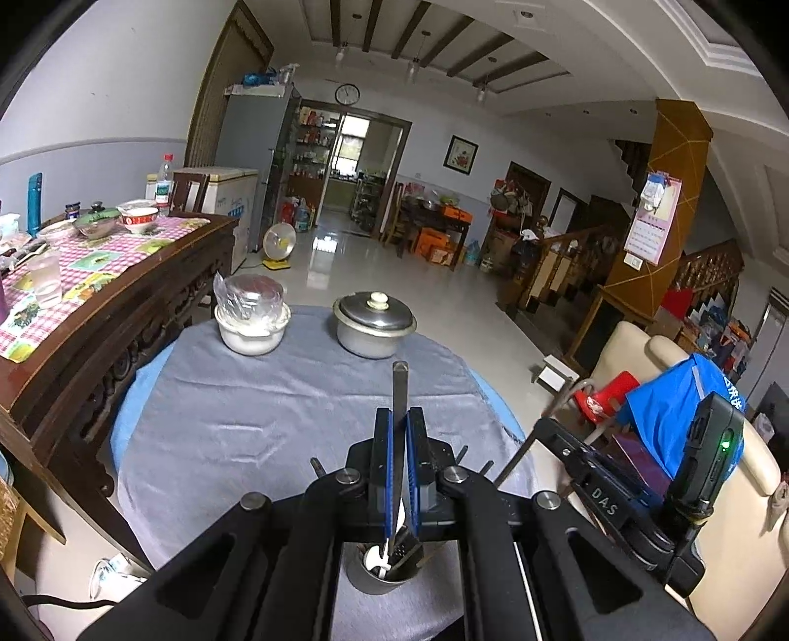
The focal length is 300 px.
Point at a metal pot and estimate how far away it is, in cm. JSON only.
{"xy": [374, 321], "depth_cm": 73.1}
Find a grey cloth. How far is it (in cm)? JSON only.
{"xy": [226, 426], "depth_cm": 46.5}
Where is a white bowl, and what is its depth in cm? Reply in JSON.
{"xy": [245, 339], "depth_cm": 60.6}
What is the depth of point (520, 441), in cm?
63.6
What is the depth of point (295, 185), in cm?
414.2
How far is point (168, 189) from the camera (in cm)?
73.0
